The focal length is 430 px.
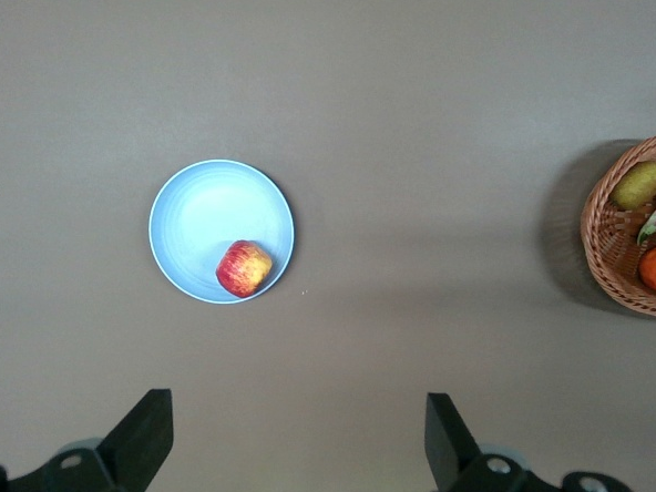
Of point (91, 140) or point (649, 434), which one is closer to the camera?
point (91, 140)

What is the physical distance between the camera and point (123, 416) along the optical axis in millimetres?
651

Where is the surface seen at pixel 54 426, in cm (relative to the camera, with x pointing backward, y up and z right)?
(-65.1, -27.9, -42.2)

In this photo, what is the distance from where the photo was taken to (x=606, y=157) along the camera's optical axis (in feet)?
2.001

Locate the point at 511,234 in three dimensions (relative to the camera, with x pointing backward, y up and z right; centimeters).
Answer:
(-62.3, 1.7, 26.6)

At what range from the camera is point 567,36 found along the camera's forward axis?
23.03 inches

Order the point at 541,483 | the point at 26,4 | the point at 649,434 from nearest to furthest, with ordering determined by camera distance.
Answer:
the point at 541,483
the point at 26,4
the point at 649,434

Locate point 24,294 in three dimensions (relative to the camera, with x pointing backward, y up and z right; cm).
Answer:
(-61.9, -7.0, -44.3)

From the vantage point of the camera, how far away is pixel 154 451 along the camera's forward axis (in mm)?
134

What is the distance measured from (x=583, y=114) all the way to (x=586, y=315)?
0.964 ft

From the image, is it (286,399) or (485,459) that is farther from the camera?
(286,399)

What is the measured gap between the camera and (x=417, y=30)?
57.9 centimetres

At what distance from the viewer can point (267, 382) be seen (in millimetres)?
648

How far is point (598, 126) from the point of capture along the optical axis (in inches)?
23.76

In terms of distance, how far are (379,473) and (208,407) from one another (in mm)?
291

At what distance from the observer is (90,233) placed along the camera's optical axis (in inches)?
23.94

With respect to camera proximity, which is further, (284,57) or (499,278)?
(499,278)

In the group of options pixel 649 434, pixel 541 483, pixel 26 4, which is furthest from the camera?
pixel 649 434

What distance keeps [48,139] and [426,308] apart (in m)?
0.584

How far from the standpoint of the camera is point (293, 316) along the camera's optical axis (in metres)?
0.633

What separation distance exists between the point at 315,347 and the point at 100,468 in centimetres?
54.9

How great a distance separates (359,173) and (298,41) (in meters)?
0.193

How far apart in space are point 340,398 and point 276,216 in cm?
29.5
